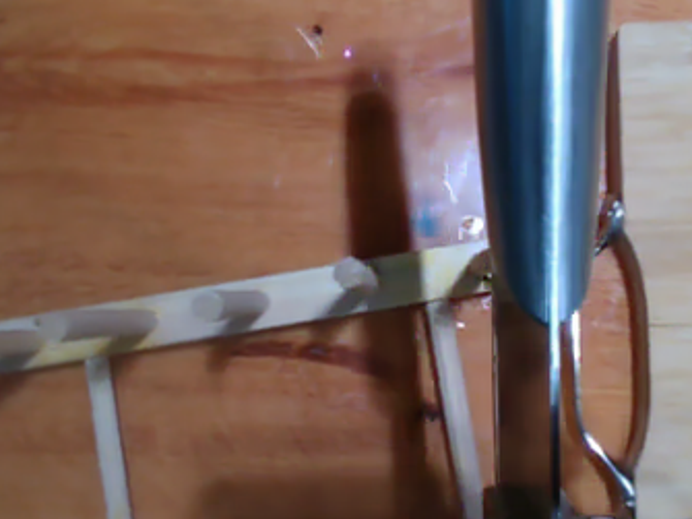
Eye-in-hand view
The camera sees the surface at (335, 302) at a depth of 358 millimeters.
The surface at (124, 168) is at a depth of 372 millimeters.
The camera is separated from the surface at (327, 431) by 359 millimeters.
